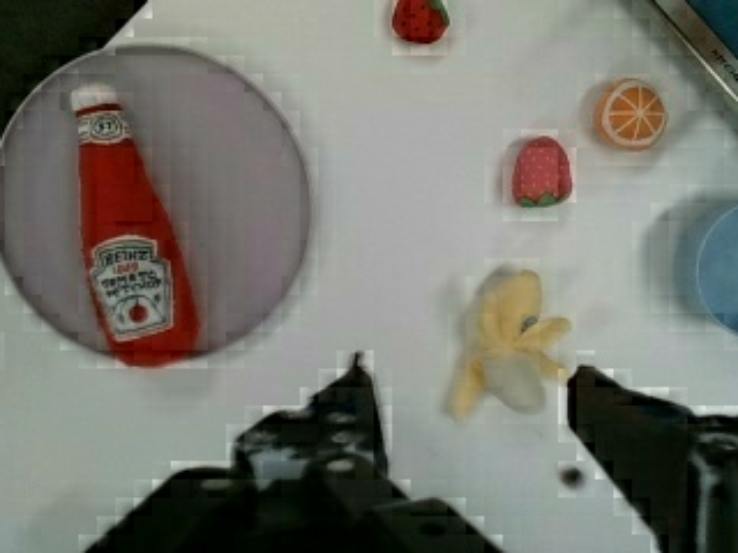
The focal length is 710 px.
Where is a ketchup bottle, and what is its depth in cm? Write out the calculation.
Pixel: (141, 321)
Edges: (83, 86), (162, 363)
Apparent size = sqrt((162 - 83)^2 + (363 - 86)^2) = 288 px
True size: about 23.4 cm
Depth = focal length * true size / apparent size = 710 * 23.4 / 288 = 57.7 cm
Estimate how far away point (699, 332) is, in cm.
58.7
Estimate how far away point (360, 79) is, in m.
0.584
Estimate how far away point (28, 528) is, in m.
0.576
